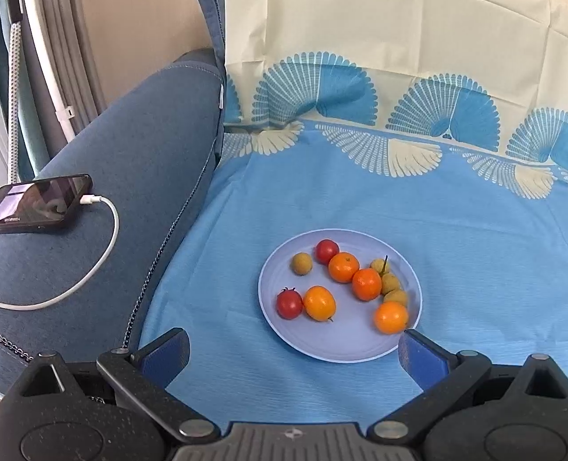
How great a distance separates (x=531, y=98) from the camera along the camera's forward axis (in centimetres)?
55.1

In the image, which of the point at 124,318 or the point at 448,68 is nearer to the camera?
the point at 124,318

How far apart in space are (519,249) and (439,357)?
474 millimetres

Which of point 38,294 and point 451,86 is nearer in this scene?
point 38,294

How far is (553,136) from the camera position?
0.566 m

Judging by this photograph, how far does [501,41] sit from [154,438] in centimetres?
79.4

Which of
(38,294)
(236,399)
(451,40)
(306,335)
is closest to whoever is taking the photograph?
(38,294)

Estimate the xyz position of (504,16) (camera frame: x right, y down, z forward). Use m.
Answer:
(0.450, -0.462, 0.466)

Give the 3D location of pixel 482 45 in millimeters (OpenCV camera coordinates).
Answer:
(402, -394, 518)

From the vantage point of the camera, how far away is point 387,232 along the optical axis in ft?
1.548

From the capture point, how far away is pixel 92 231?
0.281m

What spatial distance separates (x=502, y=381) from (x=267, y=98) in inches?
25.02

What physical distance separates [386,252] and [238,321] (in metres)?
0.209

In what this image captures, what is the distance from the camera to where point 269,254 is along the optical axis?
436 millimetres

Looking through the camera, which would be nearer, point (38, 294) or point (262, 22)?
point (38, 294)

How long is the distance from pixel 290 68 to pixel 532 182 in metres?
0.556

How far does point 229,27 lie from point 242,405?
0.651 meters

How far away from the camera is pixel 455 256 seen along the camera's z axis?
1.431ft

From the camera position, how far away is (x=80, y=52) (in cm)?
72.3

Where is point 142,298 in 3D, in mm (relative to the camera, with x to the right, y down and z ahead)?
(-164, 75, 350)

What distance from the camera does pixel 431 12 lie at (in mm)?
501

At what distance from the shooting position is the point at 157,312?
34.5cm

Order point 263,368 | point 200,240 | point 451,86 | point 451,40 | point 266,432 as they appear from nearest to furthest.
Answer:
point 266,432 < point 263,368 < point 200,240 < point 451,40 < point 451,86
